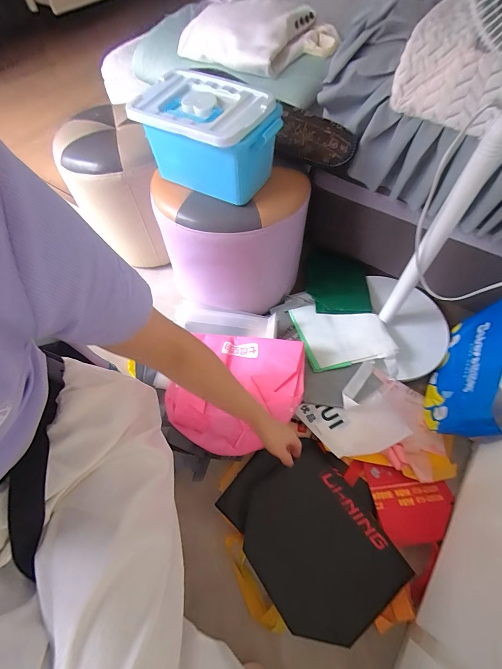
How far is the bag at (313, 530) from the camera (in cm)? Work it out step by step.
Endpoints: (258, 451), (364, 632)
True size ≈ 40.2 cm
Apparent size = √((364 - 258)² + (632 - 451)²) = 210 px
Focal length ≈ 310 px
Depth = focal length × true size / apparent size = 310 × 40.2 / 210 = 59.3 cm
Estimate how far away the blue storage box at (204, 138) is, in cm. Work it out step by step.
Endpoints: (126, 105), (273, 157)
True size ≈ 30.5 cm
Apparent size = √((273 - 126)² + (157 - 105)²) = 156 px
Depth = focal length × true size / apparent size = 310 × 30.5 / 156 = 60.6 cm
